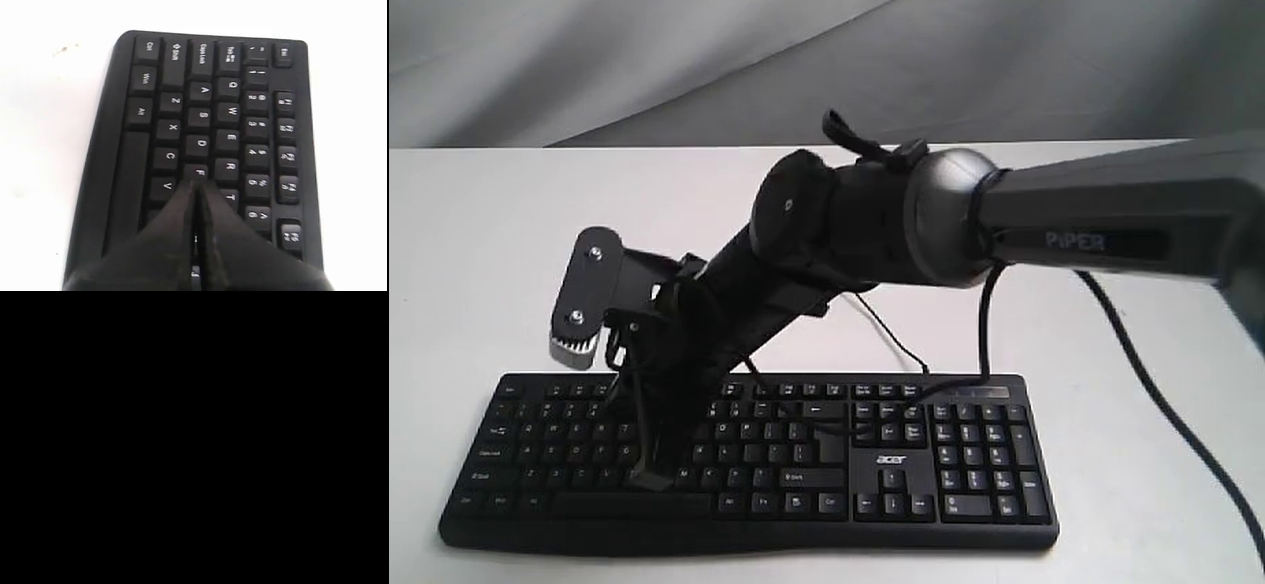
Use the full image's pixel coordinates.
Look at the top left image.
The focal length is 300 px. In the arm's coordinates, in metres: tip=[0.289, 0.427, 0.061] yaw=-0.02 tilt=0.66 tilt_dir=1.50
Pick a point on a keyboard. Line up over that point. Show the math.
Keyboard: at (152, 109)
Going straight down, the gripper lands at: (187, 220)
Gap right in the picture ≈ -0.026 m
Gap up in the picture ≈ 0.068 m
Picture right, in the arm's axes = (cos(yaw), sin(yaw)) = (cos(-0.02), sin(-0.02)) = (1.000, -0.020)
Picture up, in the arm's axes = (-sin(yaw), cos(yaw)) = (0.020, 1.000)
Move = gap right × picture right + gap up × picture up = -0.026 × (1.000, -0.020) + 0.068 × (0.020, 1.000) = (-0.025, 0.069) m
Target = tip + move = (0.289, 0.427) + (-0.025, 0.069) = (0.264, 0.496) m
Length of the move = √((-0.025)² + 0.069²) = 0.073 m
Lined up before moving (within 0.02 m)? 0.073 ≥ 0.02, so no
